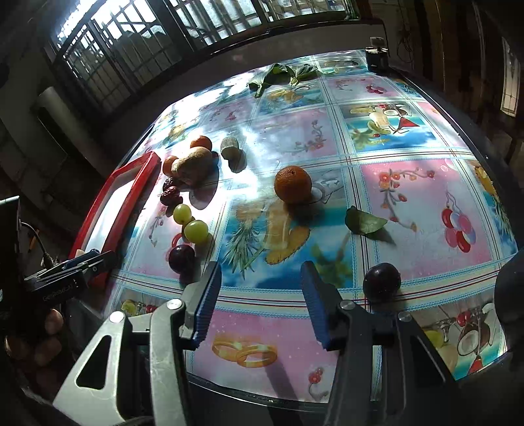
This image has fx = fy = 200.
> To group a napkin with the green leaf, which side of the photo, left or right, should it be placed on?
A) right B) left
A
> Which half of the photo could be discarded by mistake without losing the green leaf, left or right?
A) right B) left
B
